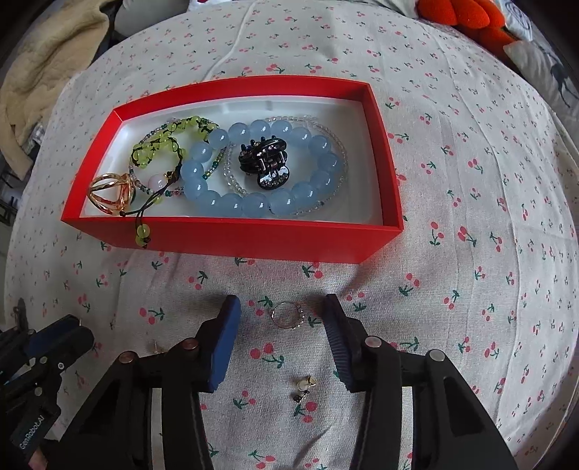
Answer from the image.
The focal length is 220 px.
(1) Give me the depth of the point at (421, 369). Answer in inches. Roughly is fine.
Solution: Around 2 in
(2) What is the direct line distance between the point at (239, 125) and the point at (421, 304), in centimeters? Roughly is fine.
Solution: Around 14 cm
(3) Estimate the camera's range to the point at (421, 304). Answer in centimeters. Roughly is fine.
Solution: Around 11 cm
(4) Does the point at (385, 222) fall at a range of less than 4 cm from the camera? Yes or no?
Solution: No
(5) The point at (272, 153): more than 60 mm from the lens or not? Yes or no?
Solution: Yes
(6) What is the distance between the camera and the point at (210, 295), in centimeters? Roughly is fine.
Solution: Around 12 cm
